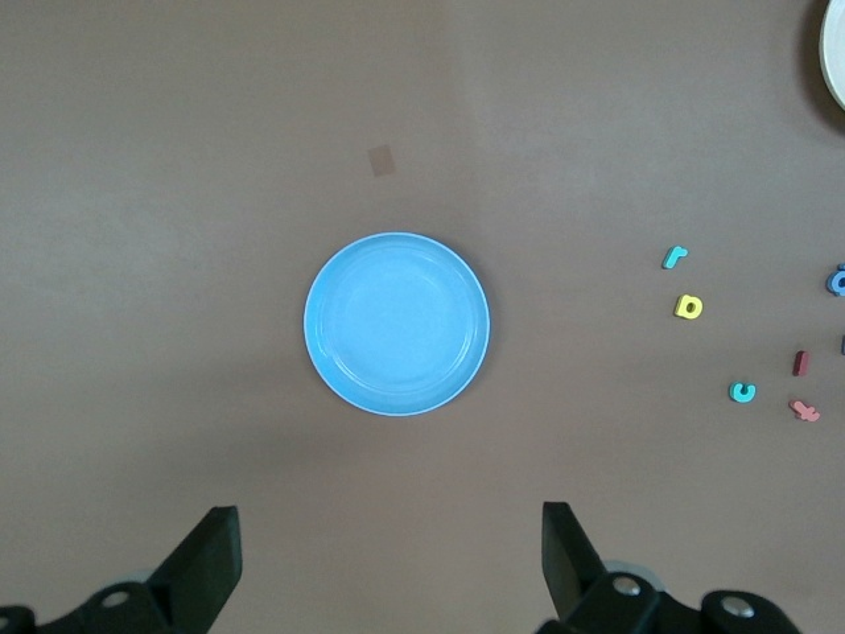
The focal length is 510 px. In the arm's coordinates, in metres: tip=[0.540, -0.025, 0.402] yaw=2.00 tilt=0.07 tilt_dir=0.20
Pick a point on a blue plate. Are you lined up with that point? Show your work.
Blue plate: pixel (398, 316)
Where the gripper would land: (423, 323)
Error right in the picture ≈ -0.027 m
Error up in the picture ≈ 0.008 m
Picture right, in the arm's axes = (cos(yaw), sin(yaw)) = (cos(2.00), sin(2.00)) = (-0.416, 0.909)
Picture up, in the arm's axes = (-sin(yaw), cos(yaw)) = (-0.909, -0.416)
Move = error right × picture right + error up × picture up = -0.027 × (-0.416, 0.909) + 0.008 × (-0.909, -0.416) = (0.004, -0.028) m
Goal = tip + move = (0.540, -0.025) + (0.004, -0.028) = (0.544, -0.053) m
Length of the move = √(0.004² + (-0.028)²) = 0.028 m
Lined up (within 0.02 m)? 0.028 ≥ 0.02, so no
